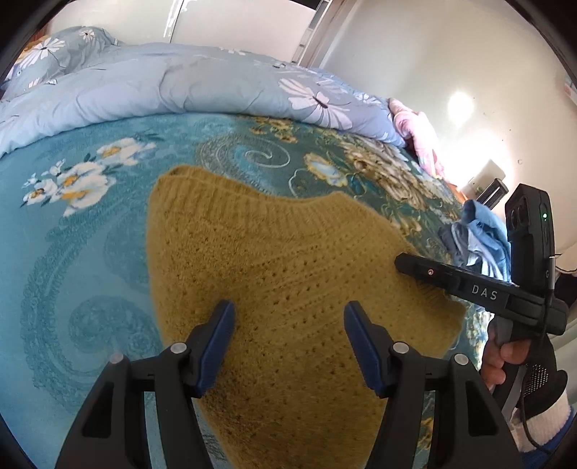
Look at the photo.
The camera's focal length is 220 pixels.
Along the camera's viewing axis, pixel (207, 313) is 11.0 cm out.
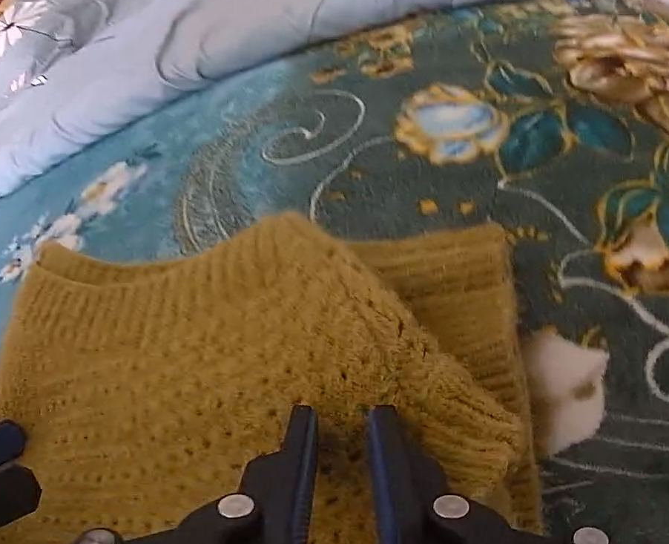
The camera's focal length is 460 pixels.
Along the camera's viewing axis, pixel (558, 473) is 13.5 cm out.
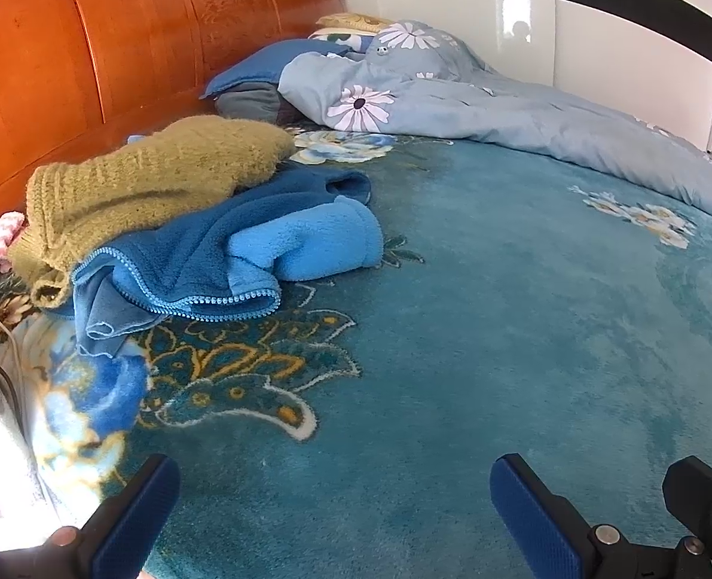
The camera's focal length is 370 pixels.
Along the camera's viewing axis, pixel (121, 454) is 15.0 cm out.
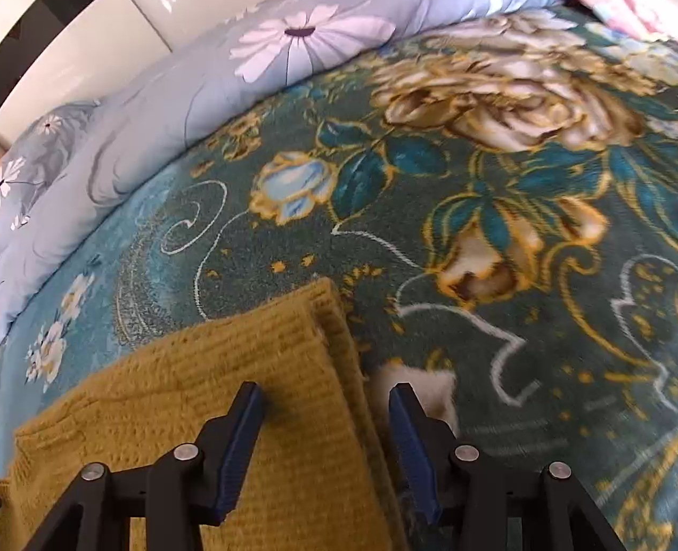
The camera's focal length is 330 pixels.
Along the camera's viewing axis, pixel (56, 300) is 34.8 cm out.
